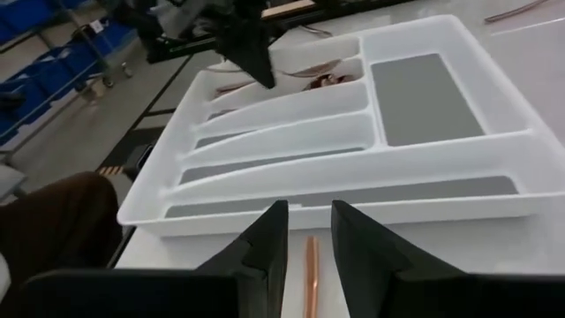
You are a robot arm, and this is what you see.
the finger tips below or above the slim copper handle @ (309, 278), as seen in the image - Above.
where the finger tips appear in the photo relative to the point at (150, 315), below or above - Above.
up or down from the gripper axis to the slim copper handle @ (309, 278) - Down.
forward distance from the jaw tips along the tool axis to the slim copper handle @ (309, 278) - 9.2 cm.
